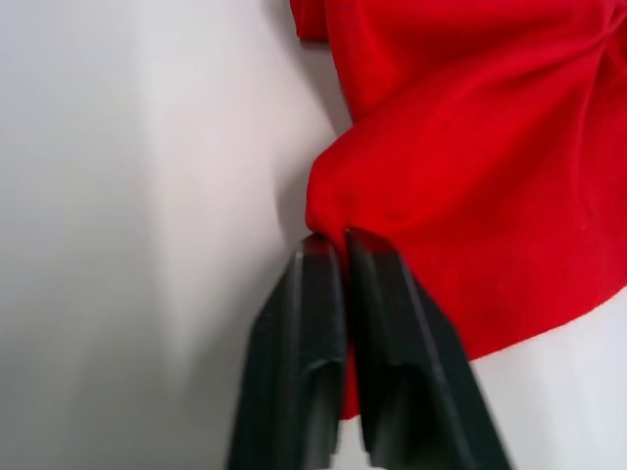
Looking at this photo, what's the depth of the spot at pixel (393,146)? About 0.099 metres.
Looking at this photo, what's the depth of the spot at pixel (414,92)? About 0.105 metres.
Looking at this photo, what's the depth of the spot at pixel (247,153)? About 0.103 metres.
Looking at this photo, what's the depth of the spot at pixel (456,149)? About 0.110 metres.
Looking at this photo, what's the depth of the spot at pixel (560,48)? About 0.121 metres.
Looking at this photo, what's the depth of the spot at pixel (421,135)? About 0.102 metres.
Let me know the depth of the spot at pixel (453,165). 0.110 metres, roughly.
